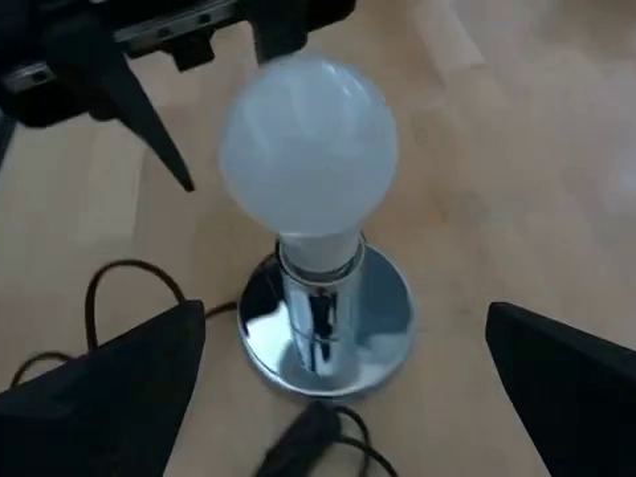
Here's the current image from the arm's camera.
<question>What's the depth to the surface at x=130, y=341?</question>
<answer>~78 millimetres</answer>
<question>Tell me the distance between the surface at x=130, y=341 and the surface at x=537, y=96.</question>
<answer>~380 millimetres</answer>
<question>Which is more close to camera, the round silver disc seen at x=327, y=330 or the surface at x=0, y=221?</question>
<answer>the round silver disc seen at x=327, y=330</answer>
<question>What's the distance from my viewpoint to the surface at x=460, y=43?</question>
<answer>~406 millimetres</answer>
<question>What is the Euclidean distance between the surface at x=460, y=43 and the surface at x=227, y=39?</question>
<answer>~227 millimetres</answer>
<question>distance from camera to the surface at x=57, y=399?</question>
<answer>~58 millimetres</answer>
